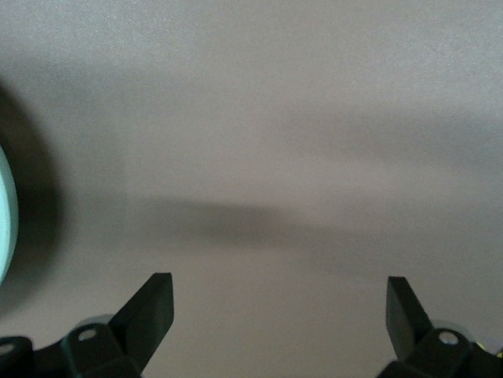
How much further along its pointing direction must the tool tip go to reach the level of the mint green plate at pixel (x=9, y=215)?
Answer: 34 mm.
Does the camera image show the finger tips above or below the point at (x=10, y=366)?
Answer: The finger tips appear above the point at (x=10, y=366) in the camera image.
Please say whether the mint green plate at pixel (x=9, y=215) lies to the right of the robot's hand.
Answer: no
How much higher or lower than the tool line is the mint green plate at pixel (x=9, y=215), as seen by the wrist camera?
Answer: Approximately 27 mm up.
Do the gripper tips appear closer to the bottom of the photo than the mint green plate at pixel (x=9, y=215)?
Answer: Yes.
